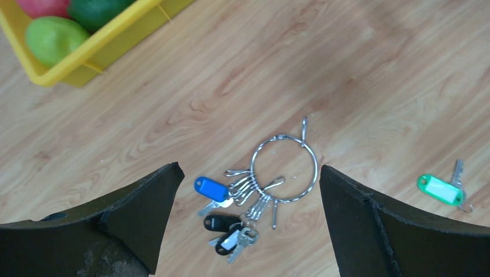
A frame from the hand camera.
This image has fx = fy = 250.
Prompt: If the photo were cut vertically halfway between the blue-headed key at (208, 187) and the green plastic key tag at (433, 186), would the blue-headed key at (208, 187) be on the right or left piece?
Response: left

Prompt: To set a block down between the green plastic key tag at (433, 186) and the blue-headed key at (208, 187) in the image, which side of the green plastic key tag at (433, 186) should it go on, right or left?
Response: left

